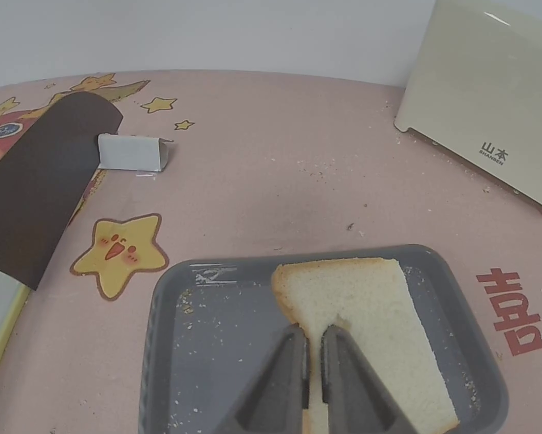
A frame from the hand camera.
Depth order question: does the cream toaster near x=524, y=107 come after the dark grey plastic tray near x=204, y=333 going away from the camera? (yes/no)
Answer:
Yes
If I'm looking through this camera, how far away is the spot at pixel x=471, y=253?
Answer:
6.1 inches
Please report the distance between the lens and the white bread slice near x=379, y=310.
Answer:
3.5 inches
